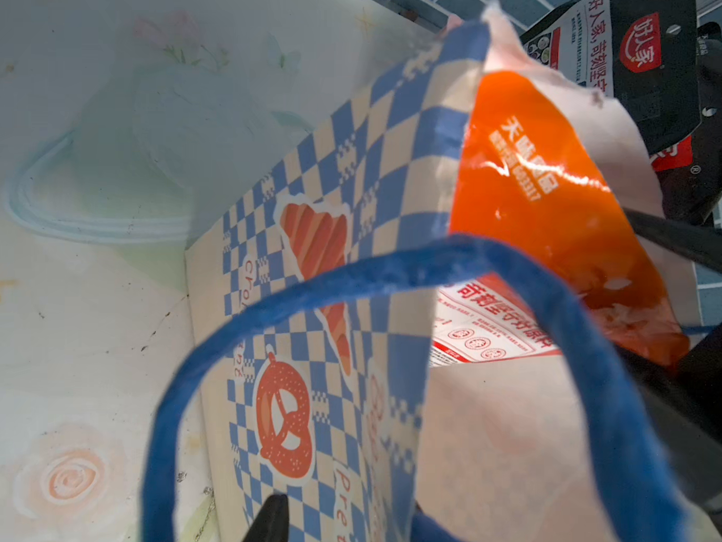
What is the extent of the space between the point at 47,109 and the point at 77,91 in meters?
0.025

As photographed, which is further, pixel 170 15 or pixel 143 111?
pixel 170 15

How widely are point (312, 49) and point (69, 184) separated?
0.916 feet

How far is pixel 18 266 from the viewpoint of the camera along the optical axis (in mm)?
225

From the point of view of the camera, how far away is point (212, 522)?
10.59 inches

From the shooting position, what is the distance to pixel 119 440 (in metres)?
0.244

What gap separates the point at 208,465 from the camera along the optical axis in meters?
0.271

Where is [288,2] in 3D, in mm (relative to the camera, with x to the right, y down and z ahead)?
(-79, -267, 395)

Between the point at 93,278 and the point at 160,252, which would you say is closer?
the point at 93,278

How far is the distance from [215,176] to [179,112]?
0.056 meters

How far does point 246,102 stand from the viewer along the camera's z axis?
1.133 feet

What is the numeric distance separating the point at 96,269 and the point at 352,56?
1.170ft

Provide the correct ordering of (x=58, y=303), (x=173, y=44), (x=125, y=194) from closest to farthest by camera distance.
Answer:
1. (x=58, y=303)
2. (x=125, y=194)
3. (x=173, y=44)

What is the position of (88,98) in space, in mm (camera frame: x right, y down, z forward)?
(-208, -122, 266)

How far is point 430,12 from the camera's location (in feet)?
1.798

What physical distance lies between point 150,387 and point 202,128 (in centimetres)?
21.1

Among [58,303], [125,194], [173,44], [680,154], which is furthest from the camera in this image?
[680,154]

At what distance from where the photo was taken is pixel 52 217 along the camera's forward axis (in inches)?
9.47

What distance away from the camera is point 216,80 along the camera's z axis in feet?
1.085

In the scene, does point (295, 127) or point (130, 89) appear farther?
point (295, 127)

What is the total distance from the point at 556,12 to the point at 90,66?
44.5 cm

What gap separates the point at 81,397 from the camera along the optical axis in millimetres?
235

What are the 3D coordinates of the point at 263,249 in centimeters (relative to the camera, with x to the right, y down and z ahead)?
(-4.8, -0.9, 17.2)
